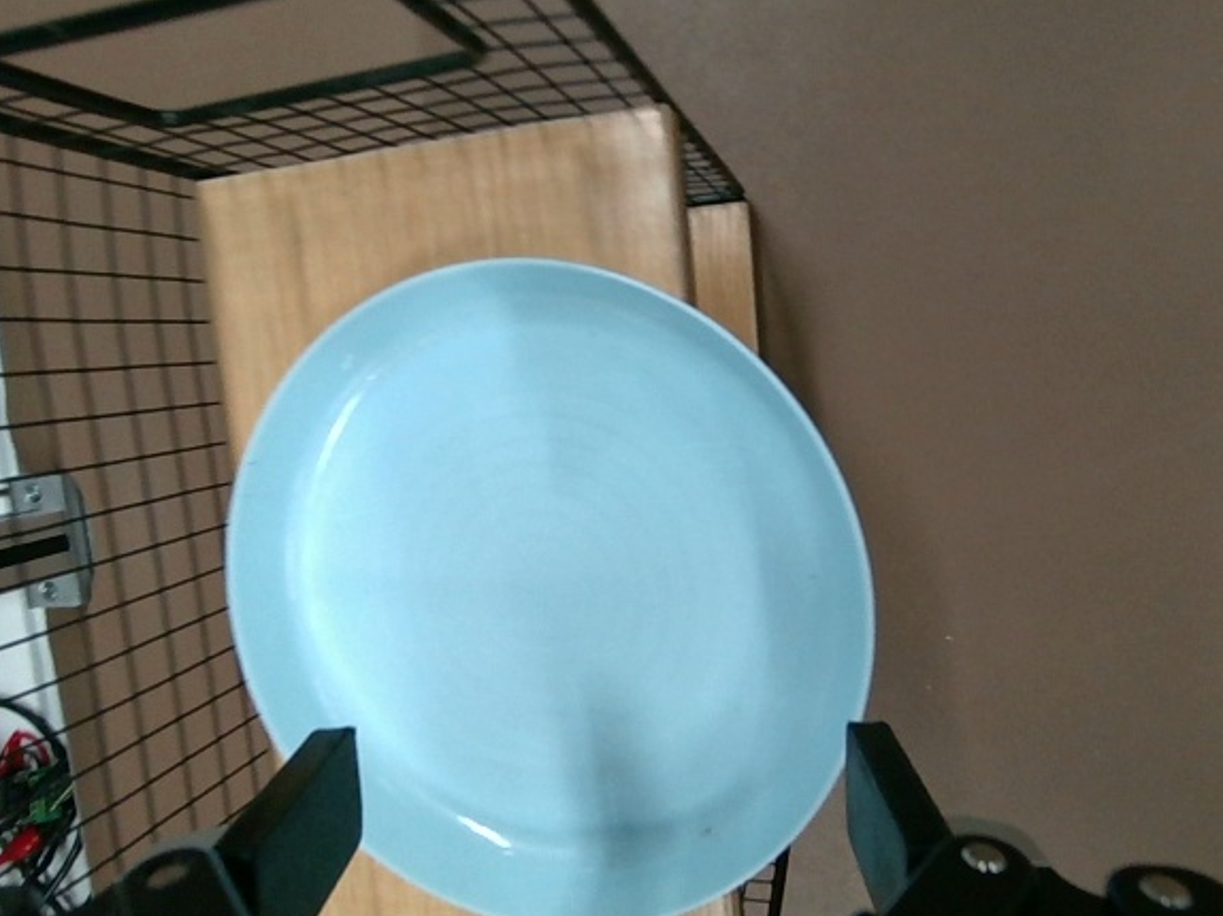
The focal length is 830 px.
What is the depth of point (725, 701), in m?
0.217
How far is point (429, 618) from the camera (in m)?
0.235
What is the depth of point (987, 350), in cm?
35.3
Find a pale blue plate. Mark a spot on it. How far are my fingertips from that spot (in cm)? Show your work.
Where the fingertips would meet: pixel (603, 738), depth ~ 16.4 cm
Pale blue plate: pixel (546, 546), depth ~ 22.5 cm
Ahead = object depth - fingertip depth = 22.5 - 16.4 = 6.1 cm
Right of the fingertips ~ -1.9 cm
Down from the fingertips ~ -3.0 cm
Distance = sqrt(ahead**2 + right**2 + down**2) = sqrt(6.1**2 + (-1.9)**2 + (-3.0)**2) = 7.1 cm
